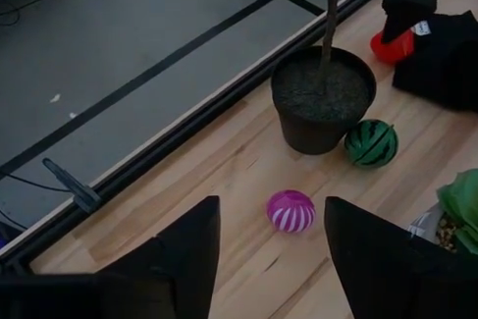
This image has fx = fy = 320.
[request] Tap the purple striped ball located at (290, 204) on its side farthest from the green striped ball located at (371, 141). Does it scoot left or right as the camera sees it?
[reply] Right
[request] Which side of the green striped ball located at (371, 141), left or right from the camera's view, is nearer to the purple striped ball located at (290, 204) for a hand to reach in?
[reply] Left
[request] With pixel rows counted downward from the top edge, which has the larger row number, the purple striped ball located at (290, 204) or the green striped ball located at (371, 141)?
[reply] The purple striped ball
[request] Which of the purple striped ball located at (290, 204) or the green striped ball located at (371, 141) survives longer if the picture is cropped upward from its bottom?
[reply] The green striped ball
